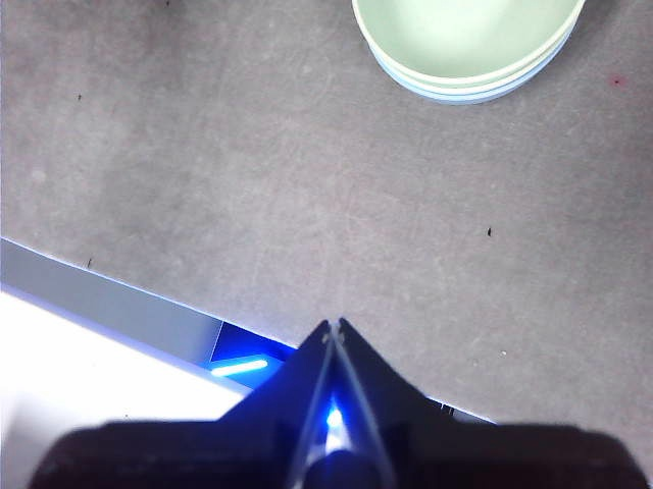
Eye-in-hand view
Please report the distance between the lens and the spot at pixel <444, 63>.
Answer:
About 34.2cm from the camera.
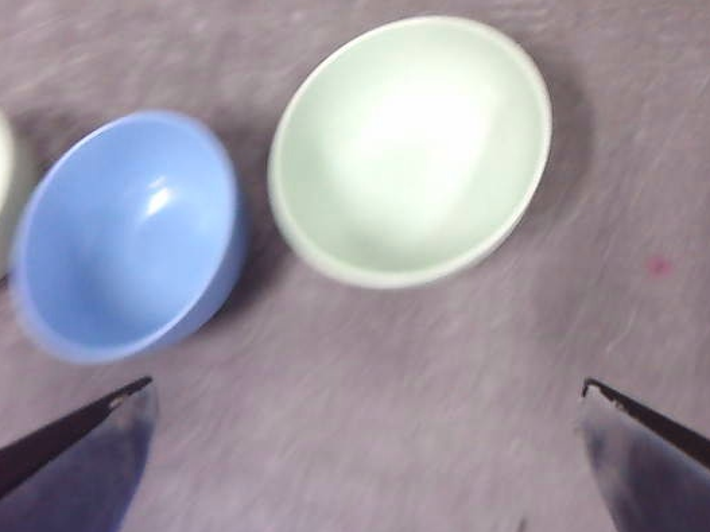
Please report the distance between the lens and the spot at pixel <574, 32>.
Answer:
About 33.8cm from the camera.
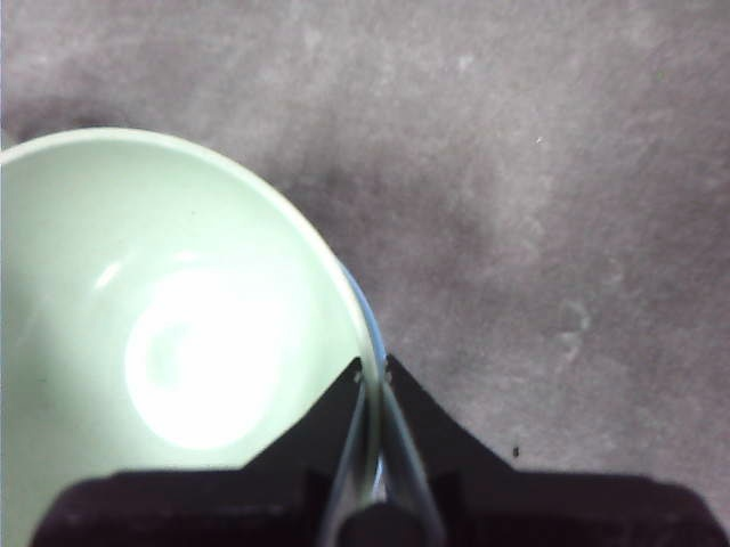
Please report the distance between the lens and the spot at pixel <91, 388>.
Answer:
About 16.6cm from the camera.
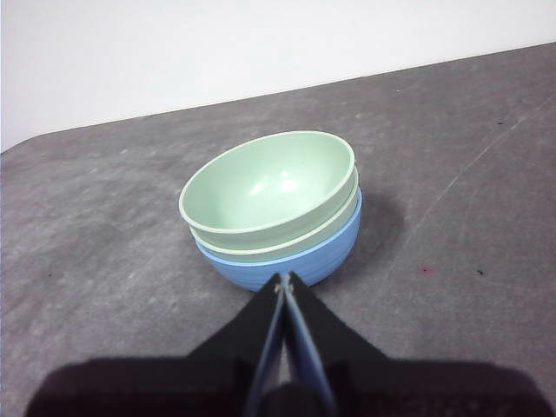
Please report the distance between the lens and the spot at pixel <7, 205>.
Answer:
About 62.7cm from the camera.
